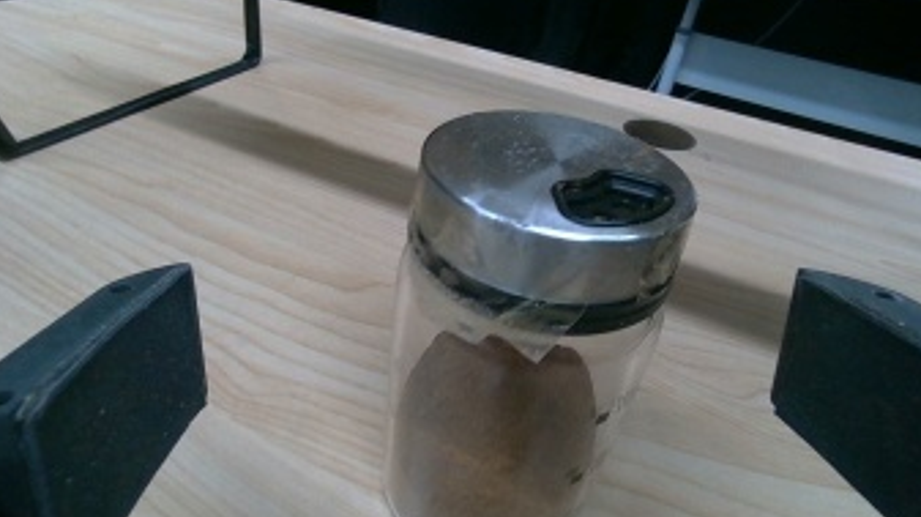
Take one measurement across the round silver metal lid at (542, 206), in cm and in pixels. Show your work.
True size ≈ 4.7 cm
Endpoints: (422, 176), (682, 241)
Size in pixels = √((682 − 422)² + (241 − 176)²) = 268 px
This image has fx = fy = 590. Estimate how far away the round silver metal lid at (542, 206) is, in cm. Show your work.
Distance = focal length × true size ÷ size in pixels = 590 × 4.7 ÷ 268 = 10.3 cm
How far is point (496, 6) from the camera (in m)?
2.008
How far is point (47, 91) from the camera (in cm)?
36.9
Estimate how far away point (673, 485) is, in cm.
18.2
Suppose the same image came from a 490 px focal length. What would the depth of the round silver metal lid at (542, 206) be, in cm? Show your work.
Distance = focal length × true size ÷ size in pixels = 490 × 4.7 ÷ 268 = 8.6 cm
